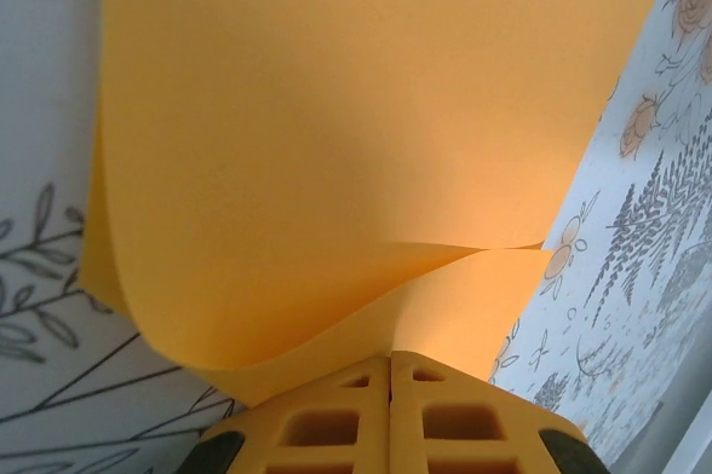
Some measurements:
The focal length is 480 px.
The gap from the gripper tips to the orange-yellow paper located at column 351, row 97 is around 5.8 cm.
